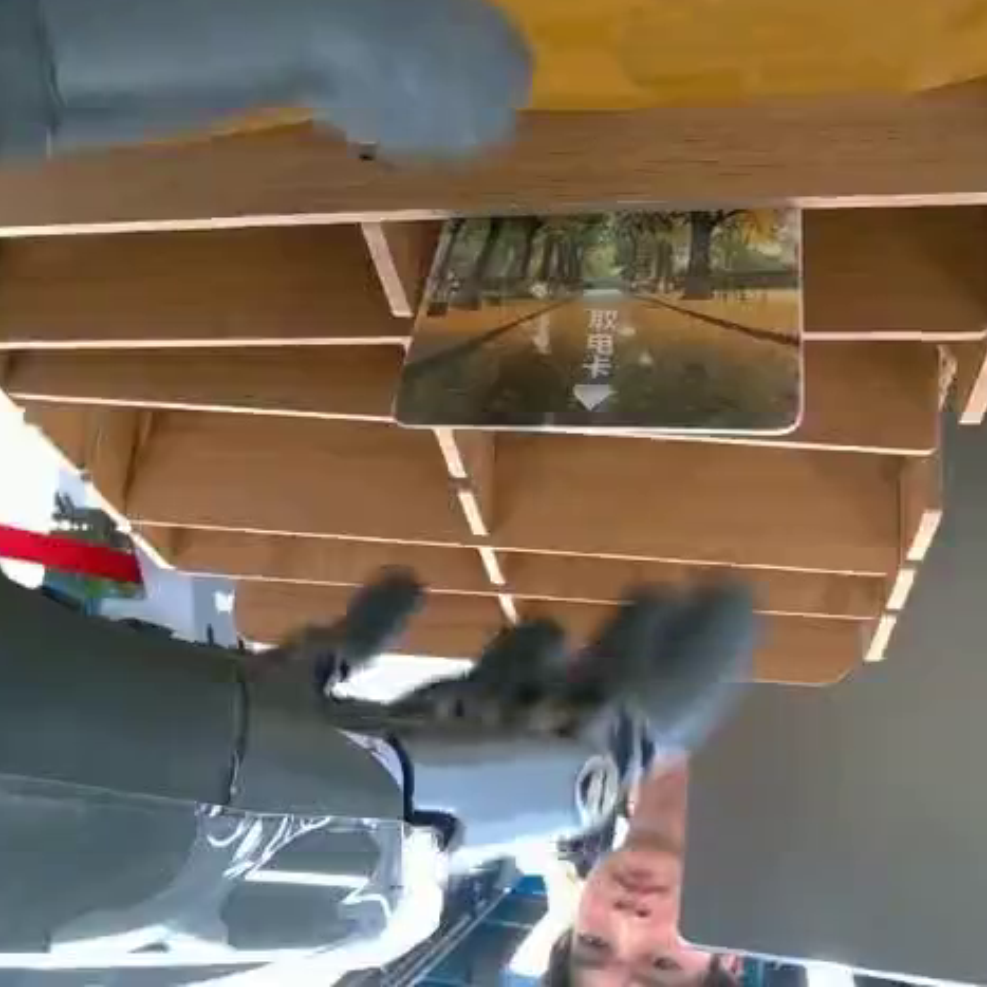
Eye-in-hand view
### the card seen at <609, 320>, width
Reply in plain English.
The card seen at <609, 320> is approximately 2.1 in in width.

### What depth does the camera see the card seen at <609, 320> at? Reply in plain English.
The card seen at <609, 320> is at a depth of 5.0 in.

